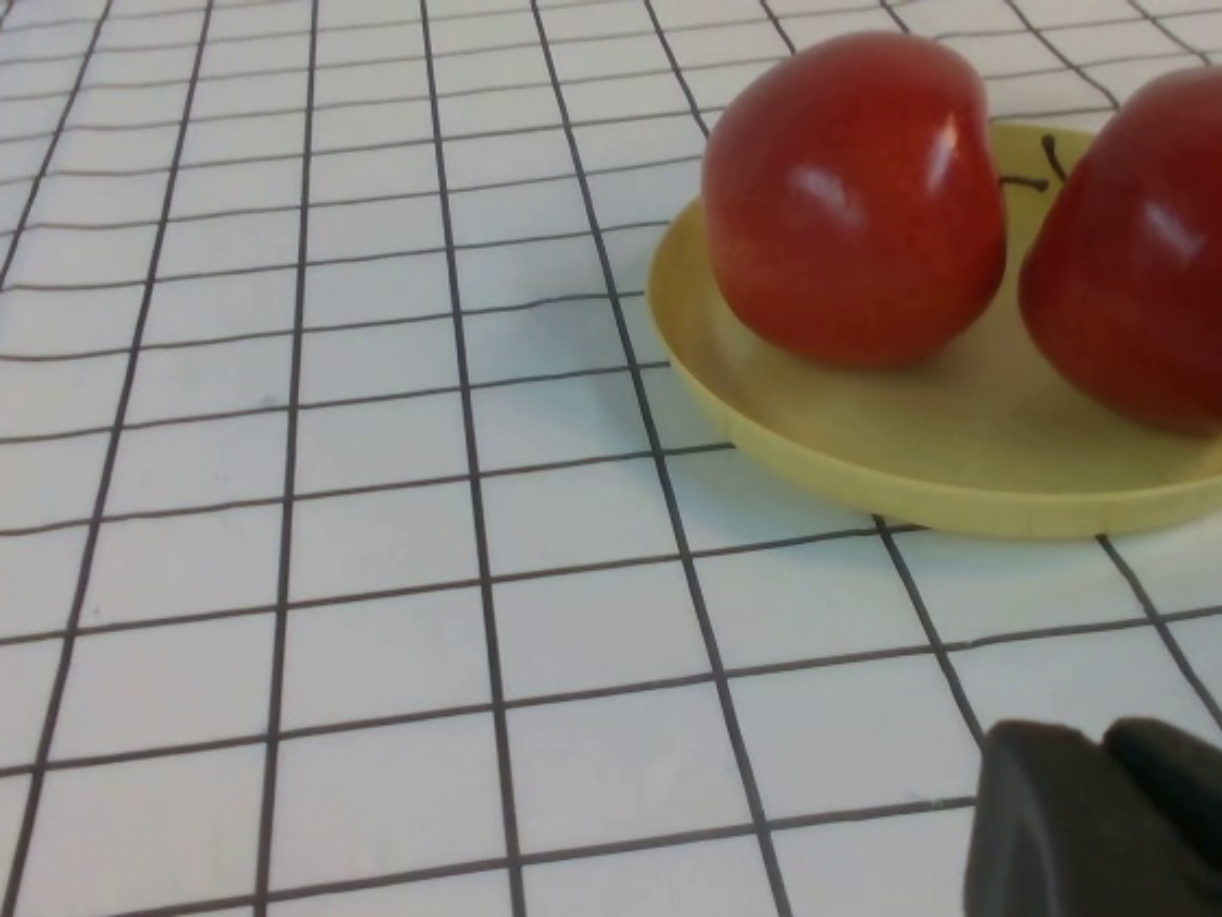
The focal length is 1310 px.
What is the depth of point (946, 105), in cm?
31.0
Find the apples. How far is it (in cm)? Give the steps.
Pixel: (854, 197)
Edge pixels: (705, 222), (997, 185)
Apparent span = sqrt((997 - 705)^2 + (222 - 185)^2) = 294 px
True span: about 7.1 cm
Depth = focal length * true span / apparent span = 1310 * 7.1 / 294 = 31.6 cm
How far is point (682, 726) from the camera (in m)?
0.27
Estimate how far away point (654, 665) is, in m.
0.29
